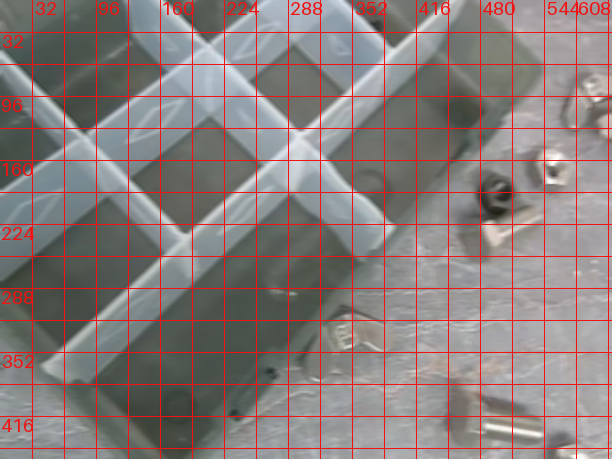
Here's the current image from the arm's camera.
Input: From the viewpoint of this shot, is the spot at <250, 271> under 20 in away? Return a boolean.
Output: true
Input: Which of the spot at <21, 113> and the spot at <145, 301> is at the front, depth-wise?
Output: the spot at <145, 301>
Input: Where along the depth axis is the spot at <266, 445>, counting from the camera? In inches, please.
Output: around 10.5 in
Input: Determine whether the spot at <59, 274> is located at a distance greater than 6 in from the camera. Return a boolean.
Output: true
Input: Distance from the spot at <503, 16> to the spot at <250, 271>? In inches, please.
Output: around 10.2 in
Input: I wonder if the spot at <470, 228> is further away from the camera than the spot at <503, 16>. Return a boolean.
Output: false
